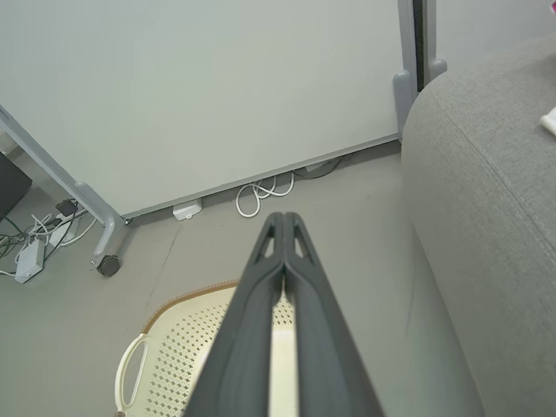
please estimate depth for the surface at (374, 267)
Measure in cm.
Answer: 58.1 centimeters
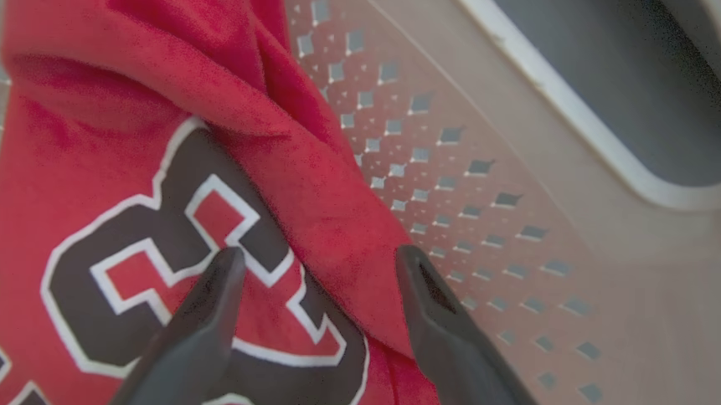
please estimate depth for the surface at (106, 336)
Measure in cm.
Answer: 9.9 centimeters
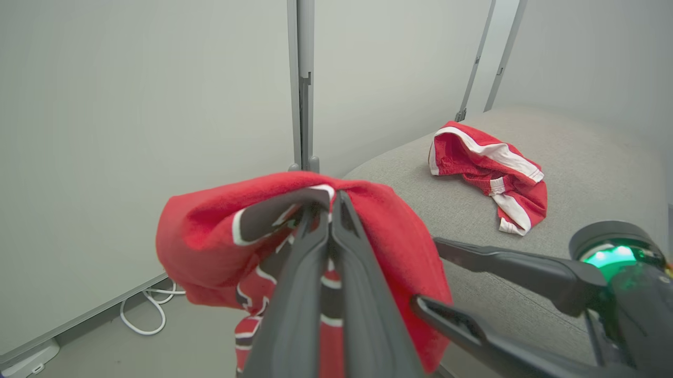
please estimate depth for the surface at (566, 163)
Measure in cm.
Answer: 55.8 centimeters
